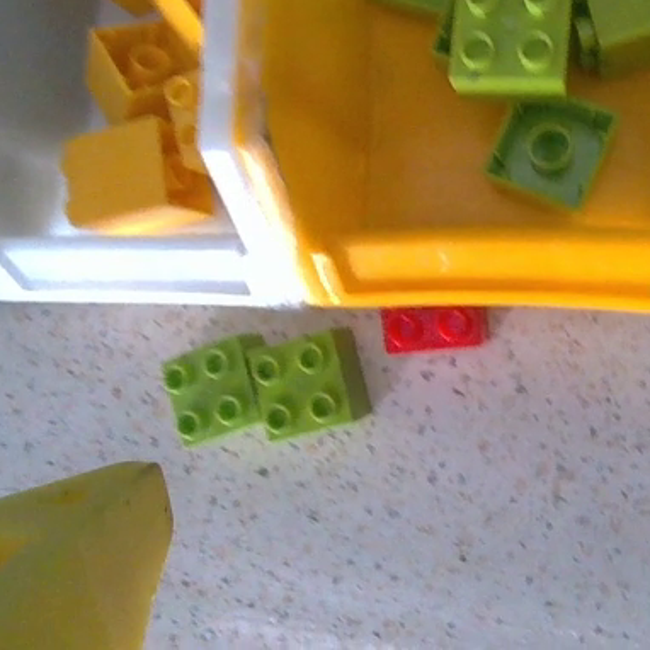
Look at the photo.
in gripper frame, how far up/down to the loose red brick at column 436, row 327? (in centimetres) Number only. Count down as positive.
4.0
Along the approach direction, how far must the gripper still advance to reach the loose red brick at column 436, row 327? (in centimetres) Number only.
10.5
